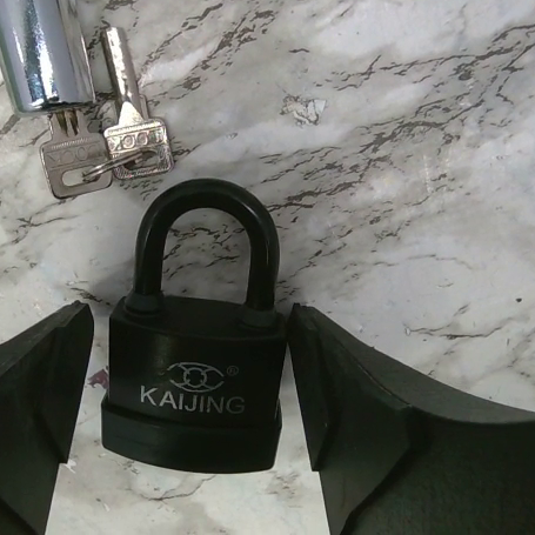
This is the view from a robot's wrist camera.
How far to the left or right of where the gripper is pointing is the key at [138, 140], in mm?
Around 14 millimetres left.
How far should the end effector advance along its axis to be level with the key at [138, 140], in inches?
1.2 inches from the fingertips.
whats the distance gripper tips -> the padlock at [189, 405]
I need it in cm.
About 3.0 centimetres straight-line.
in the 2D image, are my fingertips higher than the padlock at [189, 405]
Yes.
